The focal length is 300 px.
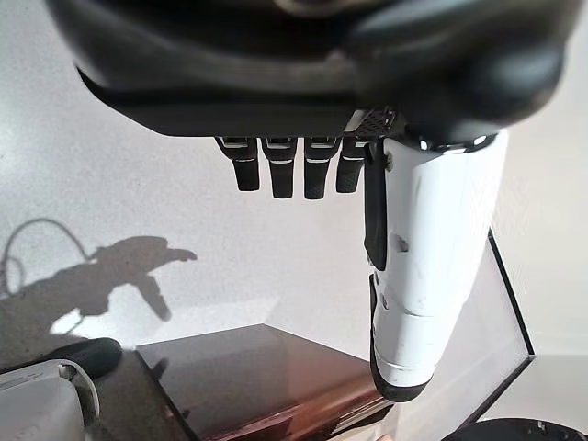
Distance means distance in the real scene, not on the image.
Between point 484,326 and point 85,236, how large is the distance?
154.6 centimetres

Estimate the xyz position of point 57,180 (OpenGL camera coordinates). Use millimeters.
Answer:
(-461, 67, -562)

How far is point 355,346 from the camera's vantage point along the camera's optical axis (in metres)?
0.870

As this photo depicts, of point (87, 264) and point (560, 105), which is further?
point (560, 105)

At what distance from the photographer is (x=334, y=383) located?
37.0 centimetres

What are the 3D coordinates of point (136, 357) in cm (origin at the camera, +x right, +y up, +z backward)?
(-30.7, -26.3, -55.4)

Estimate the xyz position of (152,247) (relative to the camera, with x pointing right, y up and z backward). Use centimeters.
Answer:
(-31.3, -6.6, -62.3)

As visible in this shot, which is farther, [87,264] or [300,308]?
[300,308]

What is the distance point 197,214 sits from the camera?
0.705 meters

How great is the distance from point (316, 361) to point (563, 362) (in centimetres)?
162.1

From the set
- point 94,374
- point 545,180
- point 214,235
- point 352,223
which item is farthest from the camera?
point 545,180

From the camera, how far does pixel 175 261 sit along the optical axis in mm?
644

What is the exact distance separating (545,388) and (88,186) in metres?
1.729

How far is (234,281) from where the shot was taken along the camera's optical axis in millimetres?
712

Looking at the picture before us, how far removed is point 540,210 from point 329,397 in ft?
5.286

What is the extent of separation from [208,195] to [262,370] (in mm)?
450

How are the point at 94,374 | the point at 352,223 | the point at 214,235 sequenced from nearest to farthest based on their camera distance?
1. the point at 94,374
2. the point at 214,235
3. the point at 352,223

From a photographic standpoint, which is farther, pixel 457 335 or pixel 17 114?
pixel 457 335

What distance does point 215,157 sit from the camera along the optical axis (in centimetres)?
77.7

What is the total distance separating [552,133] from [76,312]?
185.8cm

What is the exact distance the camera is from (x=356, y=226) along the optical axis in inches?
39.87

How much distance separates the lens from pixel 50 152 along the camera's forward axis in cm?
56.9

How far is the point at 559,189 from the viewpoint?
1.389 metres
